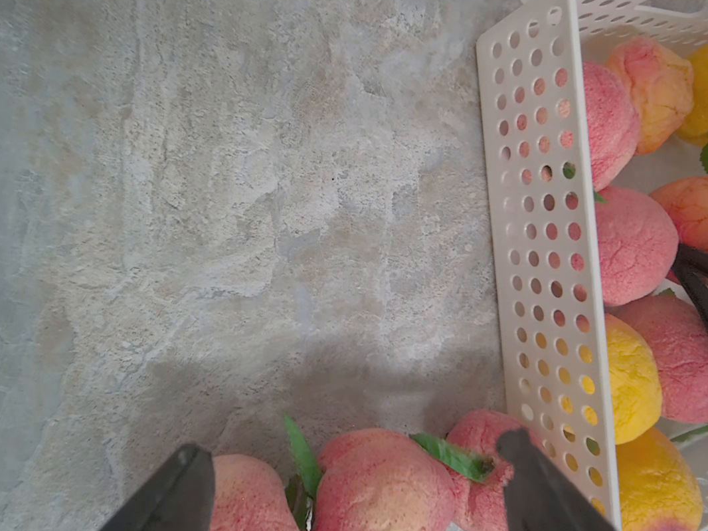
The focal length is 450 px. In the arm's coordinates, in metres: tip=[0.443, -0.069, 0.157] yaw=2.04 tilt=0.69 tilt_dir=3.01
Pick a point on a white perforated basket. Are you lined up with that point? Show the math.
White perforated basket: pixel (534, 176)
Spot straight below the gripper: (245, 334)
Gap right in the image ≈ 0.146 m
Gap up in the image ≈ 0.076 m
Image right, in the arm's axes = (cos(yaw), sin(yaw)) = (cos(2.04), sin(2.04)) = (-0.452, 0.892)
Image up, in the arm's axes = (-sin(yaw), cos(yaw)) = (-0.892, -0.452)
Move = gap right * image right + gap up * image up = 0.146 * (-0.452, 0.892) + 0.076 * (-0.892, -0.452) = (-0.134, 0.096) m
Target = tip + move = (0.443, -0.069) + (-0.134, 0.096) = (0.309, 0.027) m
Distance to move = sqrt((-0.134)^2 + 0.096^2) = 0.165 m
Lined up (within 0.02 m)? 0.165 >= 0.02, so no
